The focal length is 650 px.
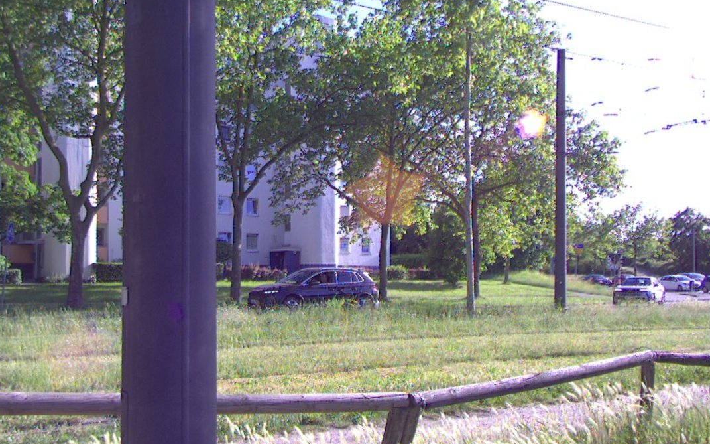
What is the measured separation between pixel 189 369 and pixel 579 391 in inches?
182

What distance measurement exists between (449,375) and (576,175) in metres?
30.6

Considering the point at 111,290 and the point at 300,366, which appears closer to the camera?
the point at 111,290

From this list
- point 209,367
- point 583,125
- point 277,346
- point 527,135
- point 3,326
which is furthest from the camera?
point 583,125

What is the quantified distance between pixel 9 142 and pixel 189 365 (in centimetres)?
2208

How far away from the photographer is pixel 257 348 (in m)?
10.5

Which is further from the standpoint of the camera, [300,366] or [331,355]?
[331,355]

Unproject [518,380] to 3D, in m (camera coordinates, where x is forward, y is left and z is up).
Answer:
(7.88, -1.88, -1.79)

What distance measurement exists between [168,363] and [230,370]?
853mm

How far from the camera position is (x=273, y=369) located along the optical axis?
8.52 m

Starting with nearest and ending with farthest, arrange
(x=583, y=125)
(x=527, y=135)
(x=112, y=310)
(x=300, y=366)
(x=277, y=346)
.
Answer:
1. (x=112, y=310)
2. (x=300, y=366)
3. (x=277, y=346)
4. (x=527, y=135)
5. (x=583, y=125)

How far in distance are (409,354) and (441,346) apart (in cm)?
106

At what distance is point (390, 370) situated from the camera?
8627 mm

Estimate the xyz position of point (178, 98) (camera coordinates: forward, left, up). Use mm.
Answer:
(2085, 573, 385)

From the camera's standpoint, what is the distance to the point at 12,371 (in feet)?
23.5

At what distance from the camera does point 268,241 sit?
53756 millimetres

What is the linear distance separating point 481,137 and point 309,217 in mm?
21582

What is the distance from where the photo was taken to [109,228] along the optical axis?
2092mm

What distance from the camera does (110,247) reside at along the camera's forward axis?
2.06 m

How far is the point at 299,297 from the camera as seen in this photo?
1677 centimetres

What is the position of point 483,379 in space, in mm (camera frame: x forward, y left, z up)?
(7729, -1458, -1750)

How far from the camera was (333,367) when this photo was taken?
341 inches

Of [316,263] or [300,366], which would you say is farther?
[316,263]
